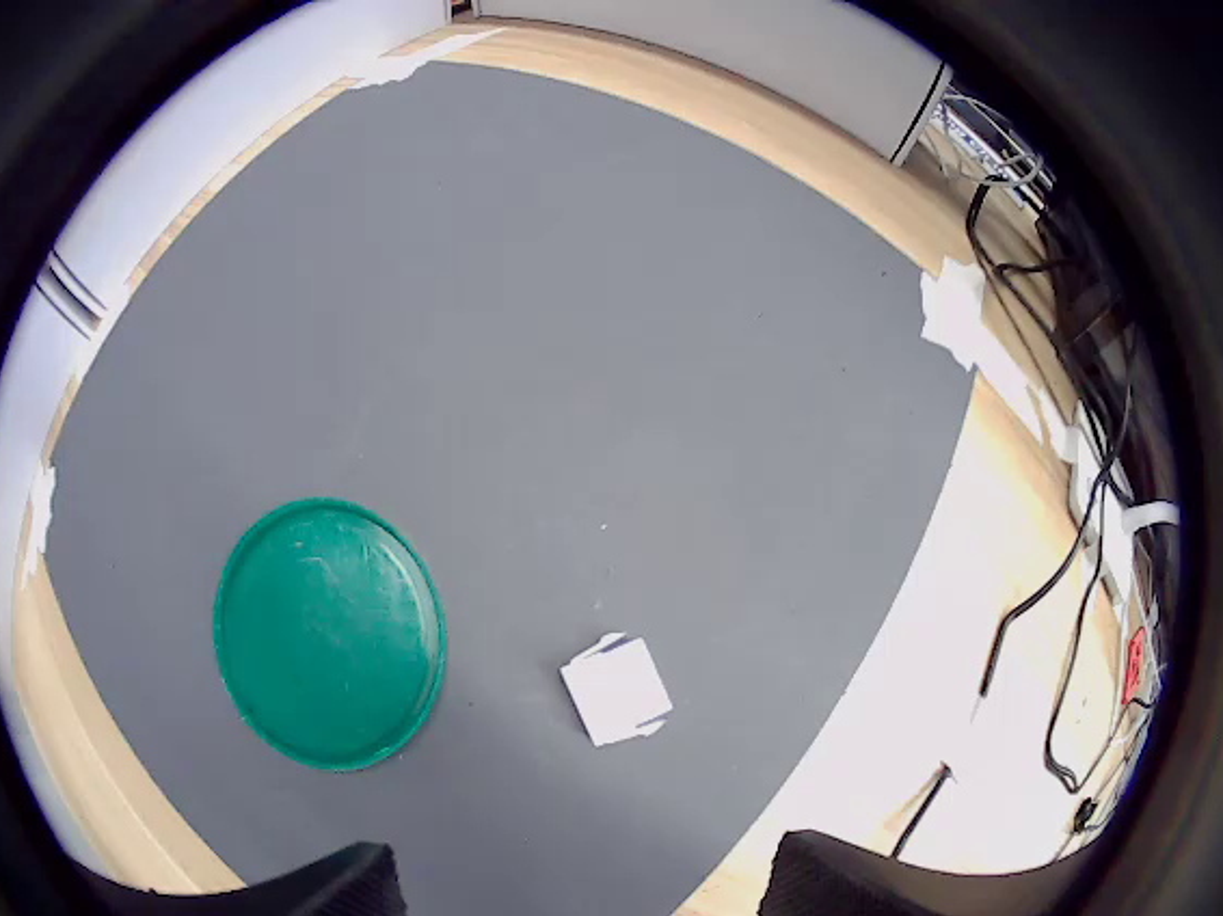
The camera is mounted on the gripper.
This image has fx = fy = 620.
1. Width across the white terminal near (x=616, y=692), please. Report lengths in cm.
Roughly 2.4 centimeters
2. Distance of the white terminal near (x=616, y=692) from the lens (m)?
Roughly 0.164 meters
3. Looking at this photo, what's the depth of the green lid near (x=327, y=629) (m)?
Roughly 0.172 meters
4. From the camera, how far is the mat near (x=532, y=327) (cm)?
Roughly 19.3 centimeters
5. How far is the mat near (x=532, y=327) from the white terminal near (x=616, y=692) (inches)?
Roughly 4.7 inches
